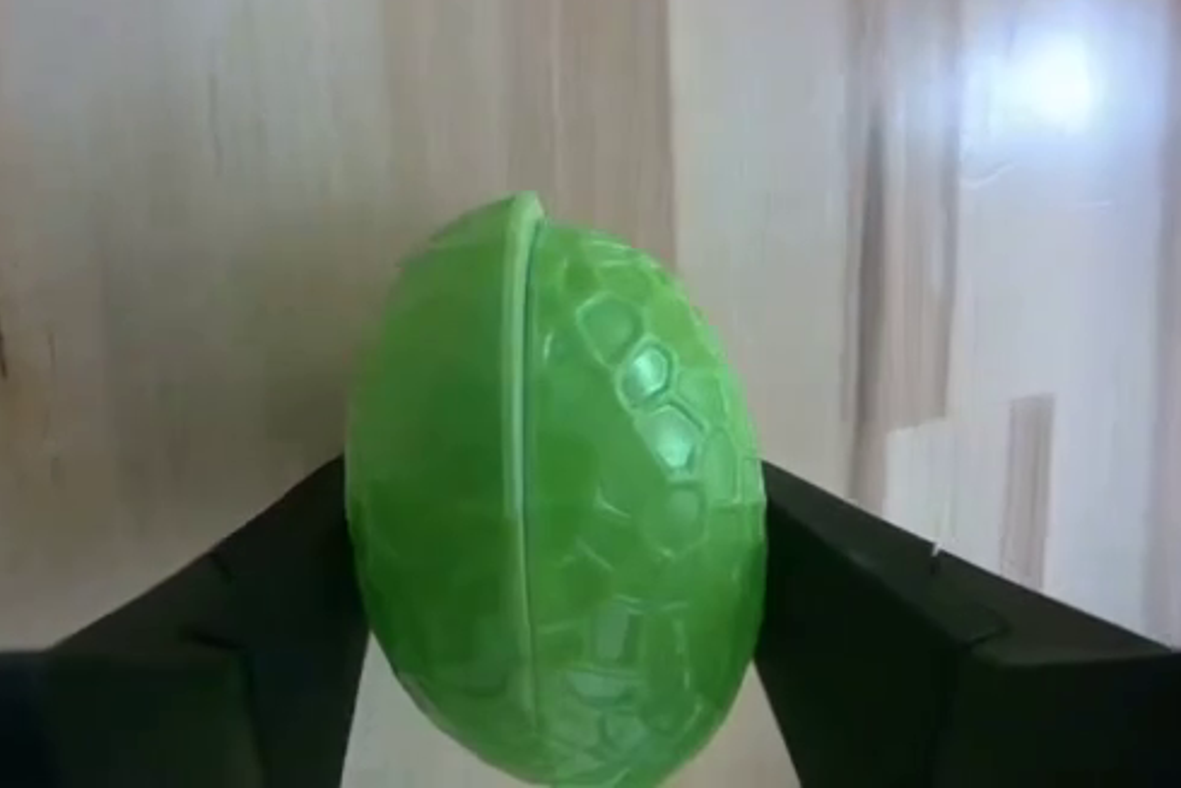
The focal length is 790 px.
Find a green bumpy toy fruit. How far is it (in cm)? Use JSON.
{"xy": [555, 560], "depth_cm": 7.3}
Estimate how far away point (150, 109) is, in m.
0.099
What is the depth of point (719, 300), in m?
0.130
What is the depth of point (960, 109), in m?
0.139
